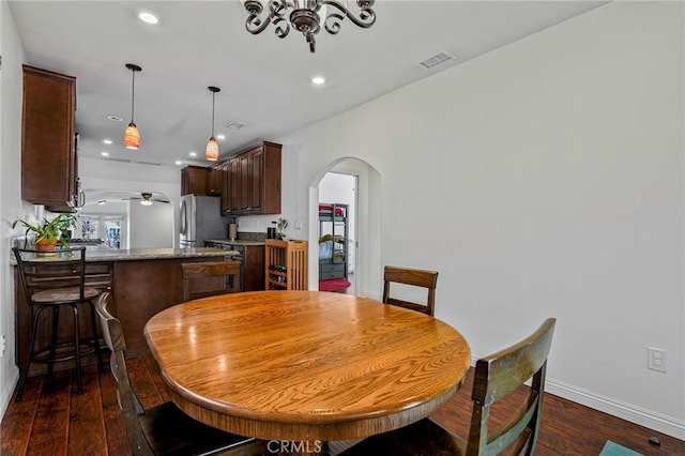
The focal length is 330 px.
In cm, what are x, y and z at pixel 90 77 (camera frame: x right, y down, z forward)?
(-247, -148, 327)

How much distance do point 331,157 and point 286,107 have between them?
2.74ft

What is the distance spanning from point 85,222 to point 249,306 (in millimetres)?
13931

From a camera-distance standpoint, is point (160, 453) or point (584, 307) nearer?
point (160, 453)

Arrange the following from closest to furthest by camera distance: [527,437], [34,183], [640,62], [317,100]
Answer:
[527,437] < [640,62] < [34,183] < [317,100]

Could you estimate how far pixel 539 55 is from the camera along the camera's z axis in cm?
250

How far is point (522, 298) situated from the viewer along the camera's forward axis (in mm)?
2566

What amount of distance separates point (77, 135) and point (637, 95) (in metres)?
5.96

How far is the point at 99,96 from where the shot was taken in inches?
148

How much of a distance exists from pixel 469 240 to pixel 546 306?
0.77 m

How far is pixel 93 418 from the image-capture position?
6.70 ft

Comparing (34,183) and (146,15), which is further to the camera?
(34,183)

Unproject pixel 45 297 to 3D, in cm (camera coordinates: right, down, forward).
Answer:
(-212, 49, 238)

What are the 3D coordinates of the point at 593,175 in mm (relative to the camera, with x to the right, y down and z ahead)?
(1683, -355, 2234)

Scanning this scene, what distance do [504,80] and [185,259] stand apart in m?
3.26

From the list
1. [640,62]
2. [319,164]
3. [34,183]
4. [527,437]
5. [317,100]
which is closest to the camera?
[527,437]

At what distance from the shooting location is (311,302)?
191cm

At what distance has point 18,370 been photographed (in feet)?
8.20

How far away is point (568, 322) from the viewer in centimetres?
233

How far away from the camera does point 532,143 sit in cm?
252

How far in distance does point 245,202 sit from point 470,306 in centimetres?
406

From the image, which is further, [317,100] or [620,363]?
[317,100]

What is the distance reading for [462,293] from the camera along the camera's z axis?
9.64 feet
